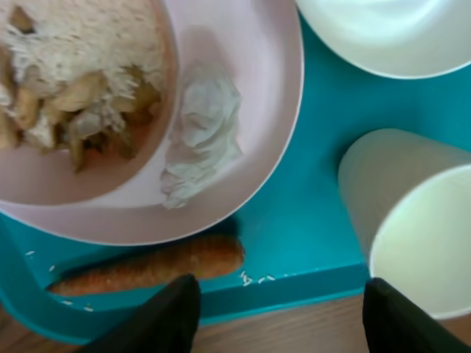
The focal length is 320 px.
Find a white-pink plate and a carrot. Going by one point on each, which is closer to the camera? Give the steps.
White-pink plate: at (240, 33), depth ≈ 16.3 cm
Carrot: at (206, 256), depth ≈ 18.7 cm
Depths: 16.3 < 18.7
Closer to the camera: white-pink plate
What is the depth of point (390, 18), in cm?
16.9
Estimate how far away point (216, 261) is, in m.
0.188
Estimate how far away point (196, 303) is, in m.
0.095
